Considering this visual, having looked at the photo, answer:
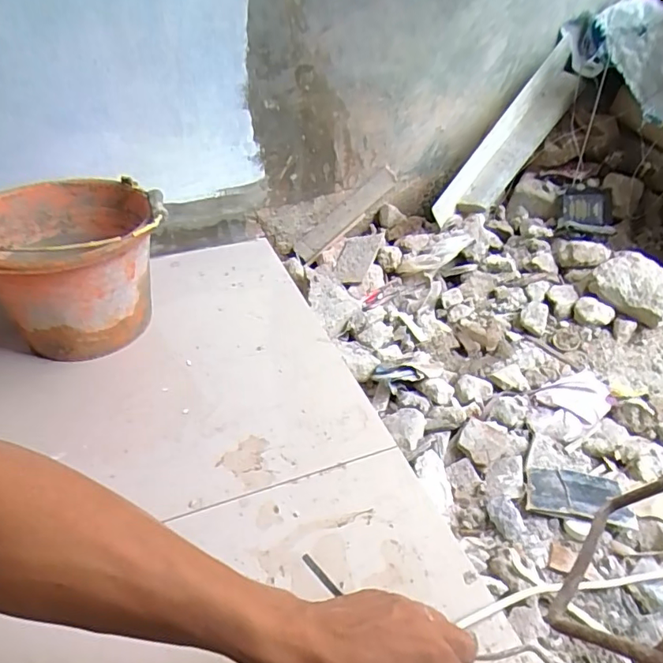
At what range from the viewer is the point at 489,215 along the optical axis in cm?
117.5

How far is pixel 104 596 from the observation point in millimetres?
282

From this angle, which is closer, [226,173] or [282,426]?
[282,426]

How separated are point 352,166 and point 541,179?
1.396ft

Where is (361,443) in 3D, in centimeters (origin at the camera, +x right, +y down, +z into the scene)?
(4.0, 14.6, 68.9)

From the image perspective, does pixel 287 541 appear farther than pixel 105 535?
Yes

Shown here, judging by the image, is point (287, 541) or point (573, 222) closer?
point (287, 541)

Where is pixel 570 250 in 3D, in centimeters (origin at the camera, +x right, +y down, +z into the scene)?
(46.3, -15.7, 102.4)

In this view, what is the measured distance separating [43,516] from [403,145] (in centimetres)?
104.2

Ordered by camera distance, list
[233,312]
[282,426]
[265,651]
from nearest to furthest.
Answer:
[265,651] < [282,426] < [233,312]

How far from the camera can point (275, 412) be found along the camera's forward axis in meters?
0.730

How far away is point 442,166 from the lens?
1209 millimetres

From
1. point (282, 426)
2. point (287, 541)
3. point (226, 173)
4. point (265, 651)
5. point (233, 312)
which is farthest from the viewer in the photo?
point (226, 173)

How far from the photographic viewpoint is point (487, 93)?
3.794ft

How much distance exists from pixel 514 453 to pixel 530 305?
316 mm

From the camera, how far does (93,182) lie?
0.880 meters

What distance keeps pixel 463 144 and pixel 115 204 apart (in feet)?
2.563

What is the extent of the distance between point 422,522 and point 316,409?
221mm

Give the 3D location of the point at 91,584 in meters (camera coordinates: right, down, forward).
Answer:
(-0.128, 0.135, 0.281)

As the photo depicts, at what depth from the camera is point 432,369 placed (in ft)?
2.820

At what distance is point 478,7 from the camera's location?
1.015 meters

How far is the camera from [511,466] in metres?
0.740

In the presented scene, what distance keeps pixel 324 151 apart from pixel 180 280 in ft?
1.262
